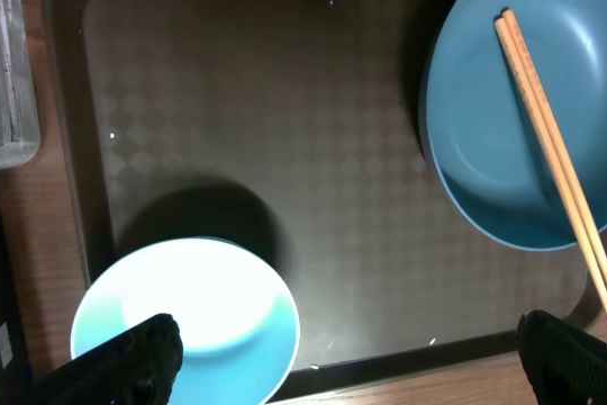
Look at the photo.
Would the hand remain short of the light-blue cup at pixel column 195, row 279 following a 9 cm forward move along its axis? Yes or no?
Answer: yes
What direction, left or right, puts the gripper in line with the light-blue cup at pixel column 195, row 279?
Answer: left
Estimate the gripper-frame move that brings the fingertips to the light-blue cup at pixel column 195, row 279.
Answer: left by 10.0 cm; down by 7.9 cm; forward by 12.3 cm
